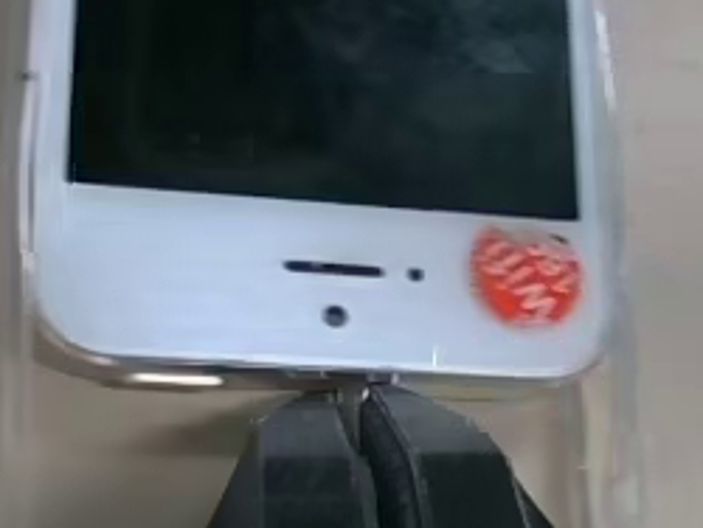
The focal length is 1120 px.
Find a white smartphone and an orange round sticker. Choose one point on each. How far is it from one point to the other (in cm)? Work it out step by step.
White smartphone: at (319, 105), depth ≈ 10.6 cm
Orange round sticker: at (524, 273), depth ≈ 10.5 cm
Gap in the image plane ≈ 2.5 cm
Depth gap = 10.6 - 10.5 = 0.1 cm
Total distance = sqrt(gap in the image plane^2 + depth gap^2) = sqrt(2.5^2 + 0.1^2) = 2.5 cm
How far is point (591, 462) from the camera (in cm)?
10.9
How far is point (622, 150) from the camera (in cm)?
12.2
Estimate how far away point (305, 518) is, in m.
0.079
